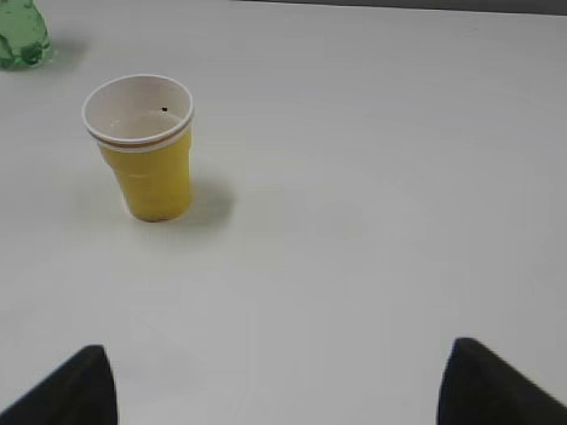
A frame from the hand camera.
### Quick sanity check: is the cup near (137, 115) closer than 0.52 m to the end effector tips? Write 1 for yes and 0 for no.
1

